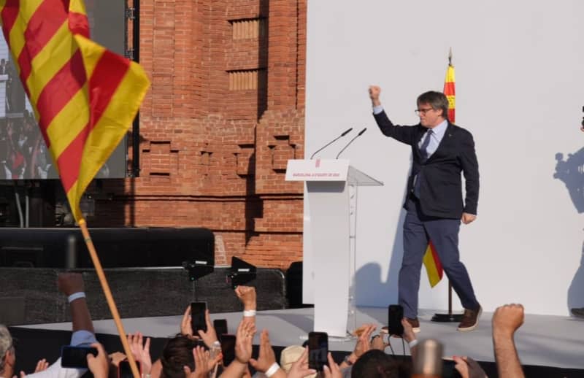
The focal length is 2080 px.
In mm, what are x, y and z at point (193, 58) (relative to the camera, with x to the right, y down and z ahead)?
(-1224, -1633, 25986)

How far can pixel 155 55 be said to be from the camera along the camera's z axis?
25.8 metres

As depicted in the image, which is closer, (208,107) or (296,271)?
(296,271)

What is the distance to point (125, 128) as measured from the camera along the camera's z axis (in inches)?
299

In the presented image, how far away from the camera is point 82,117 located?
787 cm

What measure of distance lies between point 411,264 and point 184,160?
14353 mm

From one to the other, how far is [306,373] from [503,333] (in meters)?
0.63

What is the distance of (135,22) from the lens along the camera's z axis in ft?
74.0

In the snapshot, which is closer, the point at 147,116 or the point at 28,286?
the point at 28,286

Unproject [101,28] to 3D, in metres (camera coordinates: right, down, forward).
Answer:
(-2.07, -1.75, 22.61)

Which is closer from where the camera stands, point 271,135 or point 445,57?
point 445,57

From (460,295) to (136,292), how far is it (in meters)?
6.04

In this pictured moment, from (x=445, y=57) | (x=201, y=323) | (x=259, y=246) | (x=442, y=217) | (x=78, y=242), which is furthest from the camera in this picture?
(x=259, y=246)

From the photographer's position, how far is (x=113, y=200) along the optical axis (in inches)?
1021

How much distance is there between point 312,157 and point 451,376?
29.8 ft

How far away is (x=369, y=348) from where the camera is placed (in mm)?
7315

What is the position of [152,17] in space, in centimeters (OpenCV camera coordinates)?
(-173, -212, 2585)

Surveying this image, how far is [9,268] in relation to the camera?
1670 centimetres

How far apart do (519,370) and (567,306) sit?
8.29 m

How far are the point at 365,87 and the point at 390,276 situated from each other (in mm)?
1424

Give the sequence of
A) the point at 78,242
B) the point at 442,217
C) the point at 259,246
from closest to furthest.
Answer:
the point at 442,217, the point at 78,242, the point at 259,246

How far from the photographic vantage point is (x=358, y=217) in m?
15.5

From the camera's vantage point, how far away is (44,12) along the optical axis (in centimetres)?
808
